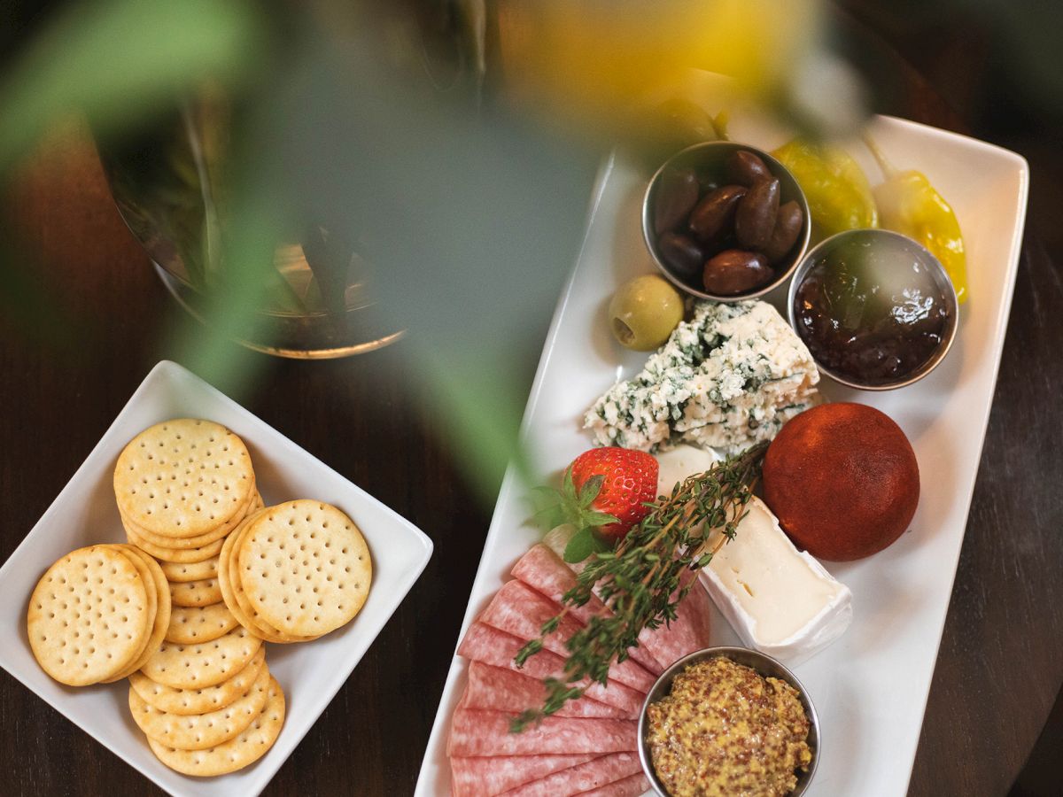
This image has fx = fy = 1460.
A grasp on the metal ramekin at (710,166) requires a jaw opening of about 6 centimeters.
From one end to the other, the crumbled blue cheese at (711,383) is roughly 8 centimeters.
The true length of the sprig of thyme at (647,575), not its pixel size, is 13 centimeters.
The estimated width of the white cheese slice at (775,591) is 4 centimeters.
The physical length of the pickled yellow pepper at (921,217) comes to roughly 7 centimeters.
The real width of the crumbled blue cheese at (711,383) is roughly 5 centimeters.
